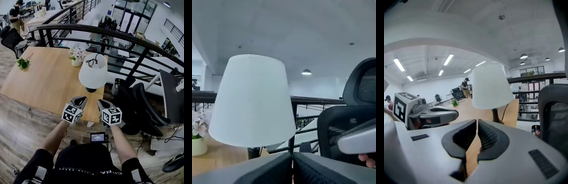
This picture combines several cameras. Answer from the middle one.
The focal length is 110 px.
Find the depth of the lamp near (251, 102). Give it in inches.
That's 8.1 inches.
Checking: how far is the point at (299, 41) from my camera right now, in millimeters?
4613 millimeters from the camera.
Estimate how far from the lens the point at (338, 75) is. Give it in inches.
251.4 inches, roughly.
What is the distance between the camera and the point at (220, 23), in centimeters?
I'd say 333.4 centimeters.
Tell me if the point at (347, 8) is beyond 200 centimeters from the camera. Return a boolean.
true
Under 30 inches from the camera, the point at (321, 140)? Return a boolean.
true
